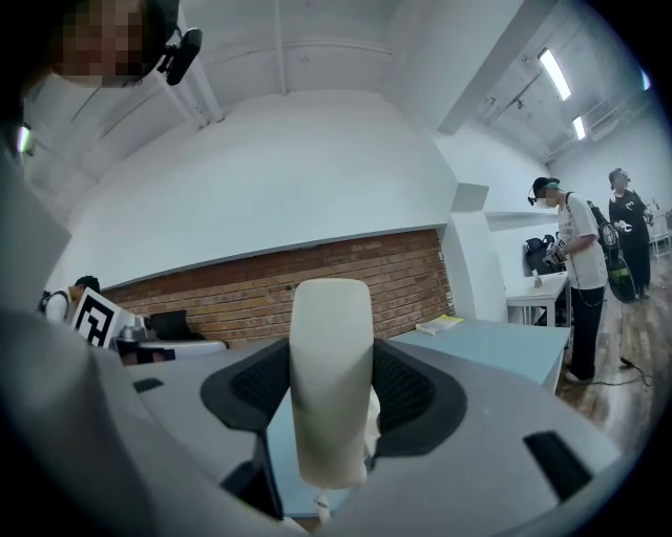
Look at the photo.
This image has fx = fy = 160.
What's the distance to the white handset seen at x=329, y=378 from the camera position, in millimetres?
79 millimetres
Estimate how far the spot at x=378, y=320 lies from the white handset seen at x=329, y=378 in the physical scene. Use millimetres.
956 millimetres
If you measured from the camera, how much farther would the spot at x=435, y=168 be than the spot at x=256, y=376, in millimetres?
875 millimetres
